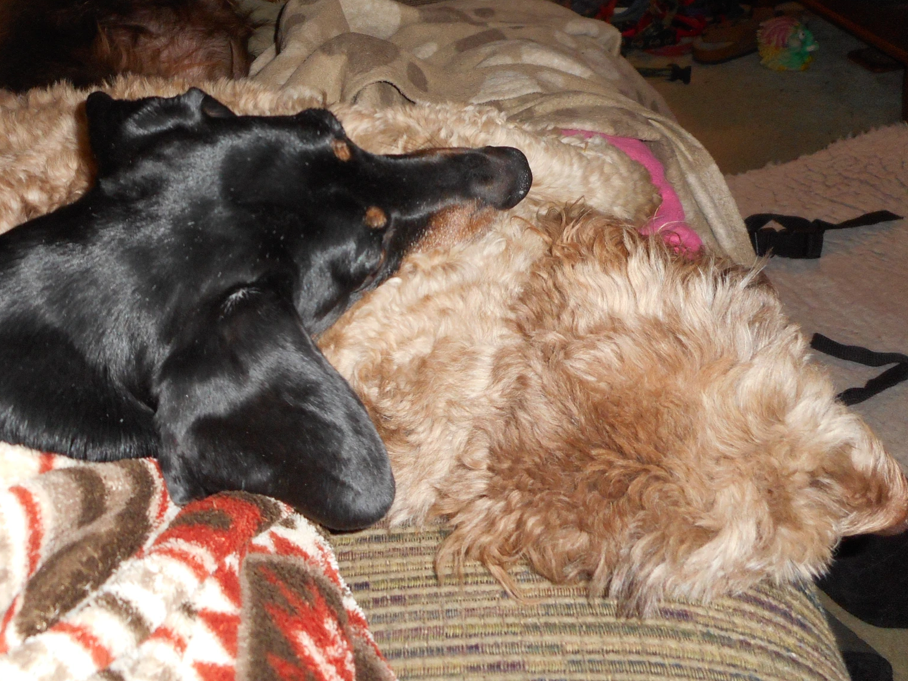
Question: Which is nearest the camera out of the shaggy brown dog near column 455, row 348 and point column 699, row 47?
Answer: The shaggy brown dog near column 455, row 348

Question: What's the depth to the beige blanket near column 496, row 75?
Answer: 120.6 cm

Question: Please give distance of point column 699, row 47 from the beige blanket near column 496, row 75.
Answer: 117.6 cm

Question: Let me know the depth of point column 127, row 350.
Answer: 79.9 cm

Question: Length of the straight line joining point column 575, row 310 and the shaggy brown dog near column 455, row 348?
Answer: 10.0 cm

